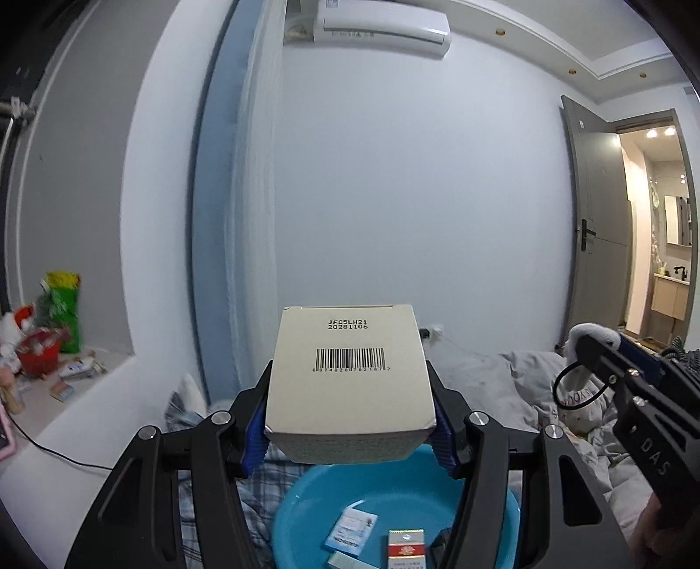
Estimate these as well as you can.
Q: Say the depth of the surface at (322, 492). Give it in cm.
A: Maybe 34.2 cm.
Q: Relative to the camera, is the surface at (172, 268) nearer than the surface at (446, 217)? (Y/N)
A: Y
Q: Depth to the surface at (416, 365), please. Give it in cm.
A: Close to 9.5 cm.
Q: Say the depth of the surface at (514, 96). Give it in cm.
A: 119.5 cm or so.
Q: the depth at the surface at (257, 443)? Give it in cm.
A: 7.6 cm.
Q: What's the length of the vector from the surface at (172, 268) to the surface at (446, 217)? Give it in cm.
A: I get 129.6 cm.
